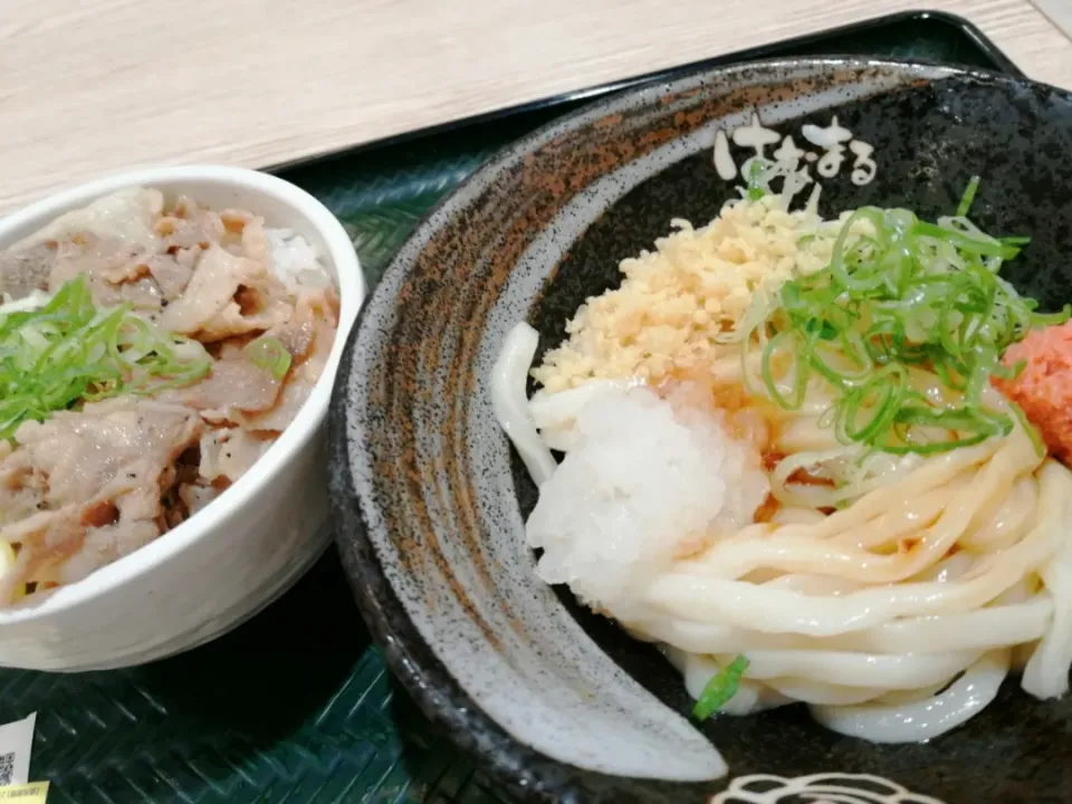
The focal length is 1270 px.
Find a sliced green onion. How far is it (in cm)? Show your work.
Pixel: (719, 689)
Opposite edges: (696, 718), (745, 658)
Apparent size = √((745 - 696)² + (718 - 658)²) = 77 px
Physical size ≈ 1.8 cm
Distance from the camera = focal length × physical size / apparent size = 1270 × 1.8 / 77 = 29.7 cm
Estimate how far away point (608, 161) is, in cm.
36.5
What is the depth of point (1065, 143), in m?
0.35
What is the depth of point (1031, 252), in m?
0.36
